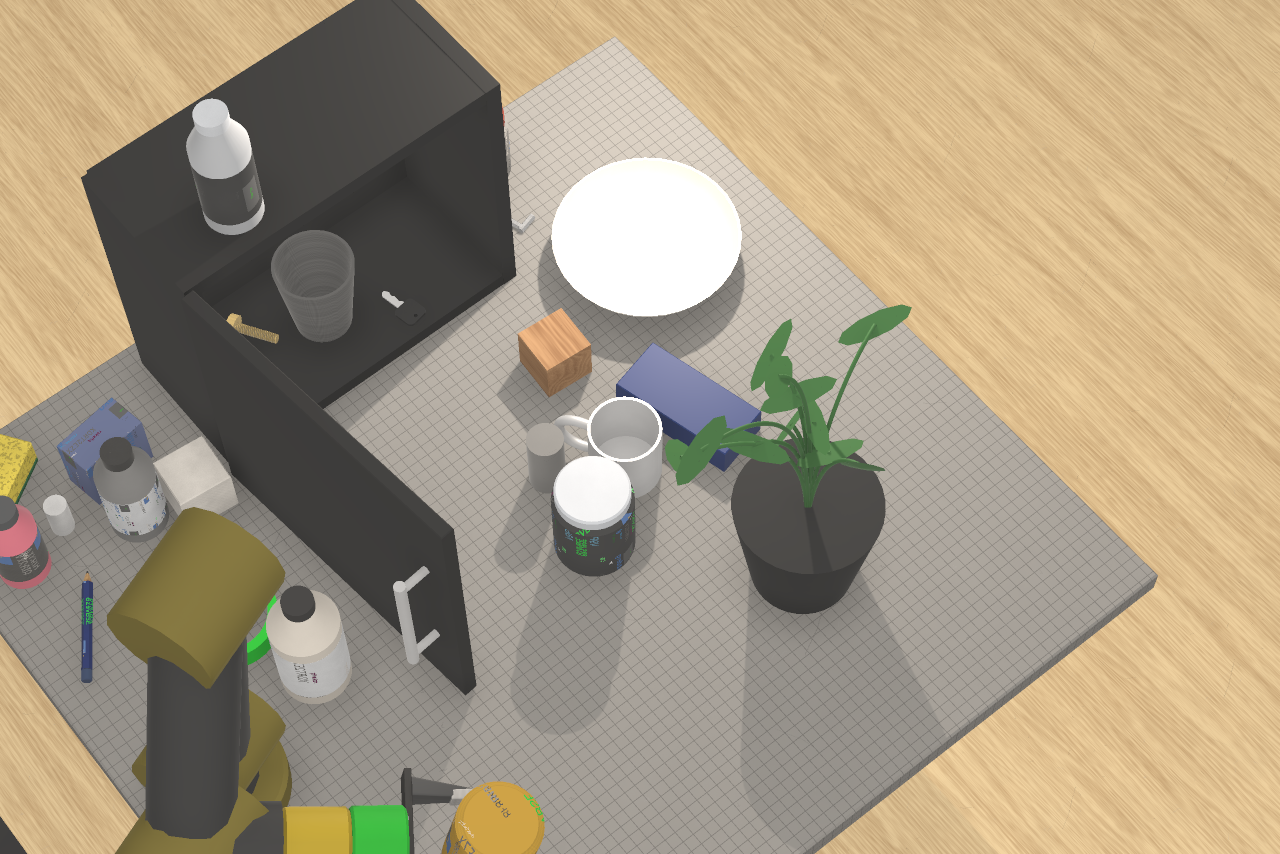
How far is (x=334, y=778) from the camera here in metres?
2.390

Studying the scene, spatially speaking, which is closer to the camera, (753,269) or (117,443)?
(117,443)

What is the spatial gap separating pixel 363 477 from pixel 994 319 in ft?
5.370

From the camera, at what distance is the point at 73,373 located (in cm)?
362.3

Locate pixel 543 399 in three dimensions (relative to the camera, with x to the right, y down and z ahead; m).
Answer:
(-0.095, -0.027, 2.587)

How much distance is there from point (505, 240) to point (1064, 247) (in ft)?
4.416

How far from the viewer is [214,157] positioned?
2209 millimetres

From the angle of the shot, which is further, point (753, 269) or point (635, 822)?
point (753, 269)

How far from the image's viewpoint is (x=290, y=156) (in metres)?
2.343

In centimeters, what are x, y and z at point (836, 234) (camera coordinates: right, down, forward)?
(28.0, -27.4, 373.1)

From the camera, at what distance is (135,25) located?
3.923m

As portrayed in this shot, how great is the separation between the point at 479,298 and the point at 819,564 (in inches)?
19.71

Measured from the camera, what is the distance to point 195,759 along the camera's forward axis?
1998 mm

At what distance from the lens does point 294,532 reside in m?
2.508

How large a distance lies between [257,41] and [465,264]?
138.2 centimetres

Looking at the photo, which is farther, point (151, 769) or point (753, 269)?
point (753, 269)

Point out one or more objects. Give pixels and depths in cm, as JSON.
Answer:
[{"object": "bottle", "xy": [309, 645], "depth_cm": 233.2}, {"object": "cup", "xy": [316, 283], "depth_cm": 261.0}]

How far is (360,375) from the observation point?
258.6 centimetres
